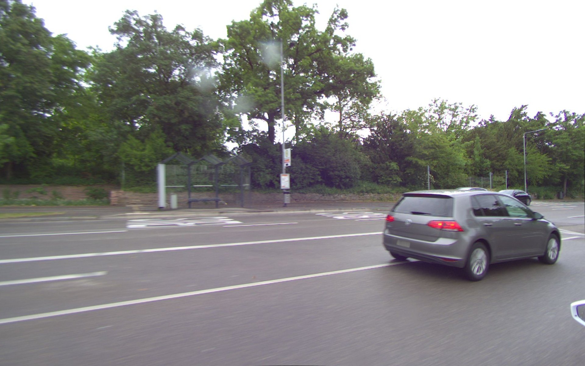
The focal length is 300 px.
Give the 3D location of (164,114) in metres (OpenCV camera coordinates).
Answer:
(-8.47, -4.41, 19.57)

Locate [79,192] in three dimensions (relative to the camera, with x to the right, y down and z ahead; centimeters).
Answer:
(-1501, 49, 2089)

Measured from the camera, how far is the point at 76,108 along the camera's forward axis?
22.1 m

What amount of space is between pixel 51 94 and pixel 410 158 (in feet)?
94.8

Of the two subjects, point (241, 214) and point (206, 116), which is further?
point (206, 116)

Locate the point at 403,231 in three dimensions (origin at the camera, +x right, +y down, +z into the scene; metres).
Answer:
(1.57, 0.65, 4.32)

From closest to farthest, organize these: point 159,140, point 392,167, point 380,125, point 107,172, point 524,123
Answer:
point 159,140, point 107,172, point 392,167, point 380,125, point 524,123

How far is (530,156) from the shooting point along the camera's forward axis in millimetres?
37713

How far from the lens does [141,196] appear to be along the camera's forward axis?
19202mm

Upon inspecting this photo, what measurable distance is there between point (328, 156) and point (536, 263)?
22.6m

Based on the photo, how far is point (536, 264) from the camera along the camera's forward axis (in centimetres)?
600

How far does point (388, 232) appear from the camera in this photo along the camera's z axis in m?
4.33

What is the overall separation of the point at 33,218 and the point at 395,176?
88.1ft

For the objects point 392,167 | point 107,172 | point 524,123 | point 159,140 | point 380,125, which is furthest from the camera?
point 524,123

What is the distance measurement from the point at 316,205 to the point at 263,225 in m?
8.89

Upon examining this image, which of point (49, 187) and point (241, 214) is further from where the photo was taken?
point (49, 187)

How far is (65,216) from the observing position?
37.3ft

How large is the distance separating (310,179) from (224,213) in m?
11.7

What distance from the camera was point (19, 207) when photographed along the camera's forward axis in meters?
14.9

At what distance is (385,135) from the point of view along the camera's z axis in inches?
1203

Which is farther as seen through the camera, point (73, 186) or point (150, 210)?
point (73, 186)

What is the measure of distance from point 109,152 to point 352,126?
27.4 m

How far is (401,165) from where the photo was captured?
31.2 metres
